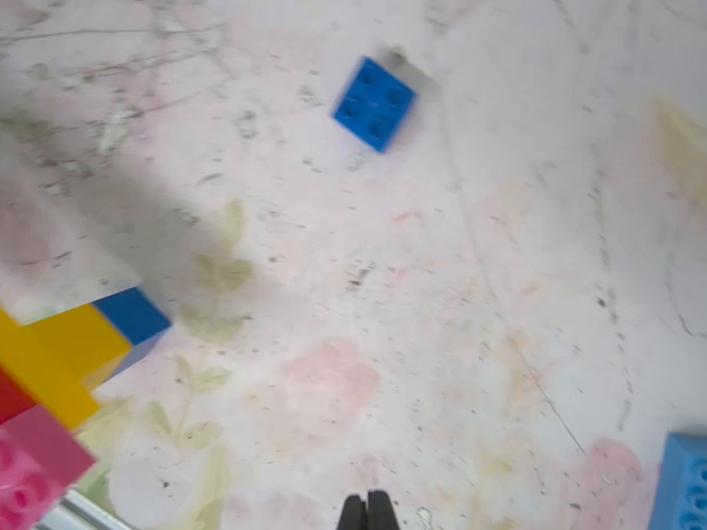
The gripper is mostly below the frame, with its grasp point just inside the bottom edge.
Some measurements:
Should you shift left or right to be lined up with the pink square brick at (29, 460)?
left

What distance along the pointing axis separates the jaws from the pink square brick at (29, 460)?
approx. 0.040 meters

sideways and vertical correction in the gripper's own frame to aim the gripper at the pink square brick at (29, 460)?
left by 0.119 meters, down by 0.029 meters

